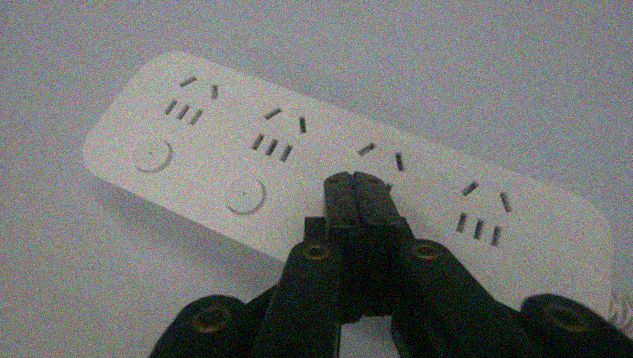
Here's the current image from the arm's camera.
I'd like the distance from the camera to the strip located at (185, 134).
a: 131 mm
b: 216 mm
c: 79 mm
a

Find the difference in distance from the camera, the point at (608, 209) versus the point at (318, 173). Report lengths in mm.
28 mm

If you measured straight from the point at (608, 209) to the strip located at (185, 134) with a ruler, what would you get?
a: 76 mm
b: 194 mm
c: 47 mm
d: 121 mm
b

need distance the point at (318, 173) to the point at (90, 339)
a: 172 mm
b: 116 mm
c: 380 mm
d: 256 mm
b

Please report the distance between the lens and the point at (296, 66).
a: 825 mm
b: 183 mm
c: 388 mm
b

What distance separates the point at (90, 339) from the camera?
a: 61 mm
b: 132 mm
b

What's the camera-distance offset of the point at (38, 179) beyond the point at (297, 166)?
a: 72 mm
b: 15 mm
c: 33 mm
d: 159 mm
c

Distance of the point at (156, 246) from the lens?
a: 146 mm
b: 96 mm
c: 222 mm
a

